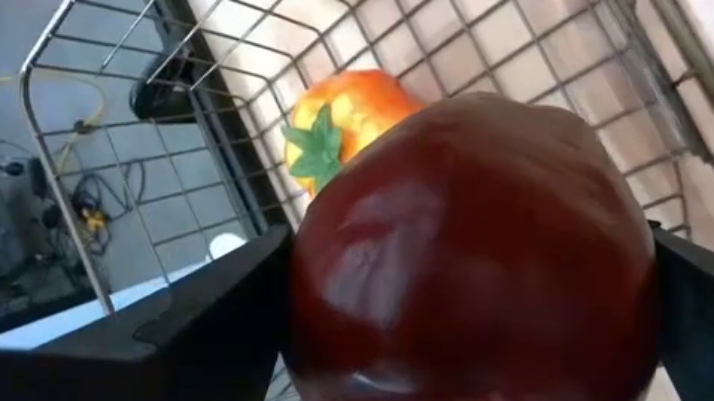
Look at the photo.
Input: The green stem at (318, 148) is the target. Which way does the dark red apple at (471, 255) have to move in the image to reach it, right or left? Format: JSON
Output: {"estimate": "left"}
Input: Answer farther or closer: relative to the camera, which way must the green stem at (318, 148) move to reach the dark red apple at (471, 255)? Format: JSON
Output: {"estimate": "closer"}
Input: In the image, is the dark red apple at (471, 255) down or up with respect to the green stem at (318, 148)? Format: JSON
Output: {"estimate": "down"}
